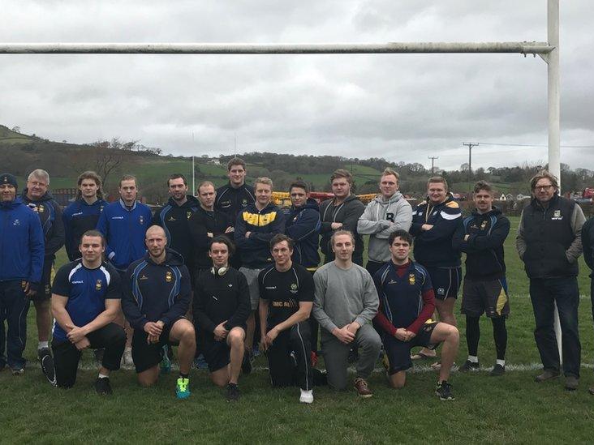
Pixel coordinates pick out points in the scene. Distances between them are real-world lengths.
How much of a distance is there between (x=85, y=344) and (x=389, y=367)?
2.71 meters

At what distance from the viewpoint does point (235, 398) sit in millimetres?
4434

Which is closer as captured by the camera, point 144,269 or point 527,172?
point 144,269

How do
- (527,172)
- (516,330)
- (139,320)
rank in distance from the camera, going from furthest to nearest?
(527,172) → (516,330) → (139,320)

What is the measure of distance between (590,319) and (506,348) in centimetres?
244

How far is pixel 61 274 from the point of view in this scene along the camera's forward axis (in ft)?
15.2

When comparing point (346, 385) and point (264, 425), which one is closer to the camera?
point (264, 425)

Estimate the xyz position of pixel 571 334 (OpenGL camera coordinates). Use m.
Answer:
(2.52, -1.03, -4.98)

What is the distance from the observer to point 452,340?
4.66m

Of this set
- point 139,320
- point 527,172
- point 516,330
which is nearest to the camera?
point 139,320

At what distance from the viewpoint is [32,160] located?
56890 mm

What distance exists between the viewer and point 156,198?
24.2 m

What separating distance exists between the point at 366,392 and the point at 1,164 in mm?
59991

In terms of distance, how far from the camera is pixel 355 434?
3.79m

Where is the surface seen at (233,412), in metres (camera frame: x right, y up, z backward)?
(-0.50, -1.49, -4.14)

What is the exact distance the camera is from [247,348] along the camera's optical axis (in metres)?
5.29

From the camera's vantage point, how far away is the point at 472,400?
4.48 m

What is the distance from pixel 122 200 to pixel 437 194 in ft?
10.7

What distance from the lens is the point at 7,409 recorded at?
163 inches

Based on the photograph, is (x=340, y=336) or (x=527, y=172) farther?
(x=527, y=172)

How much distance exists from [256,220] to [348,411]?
80.8 inches

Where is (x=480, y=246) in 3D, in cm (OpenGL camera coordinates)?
(175, -23, -515)

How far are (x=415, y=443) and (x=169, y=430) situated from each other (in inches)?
68.0
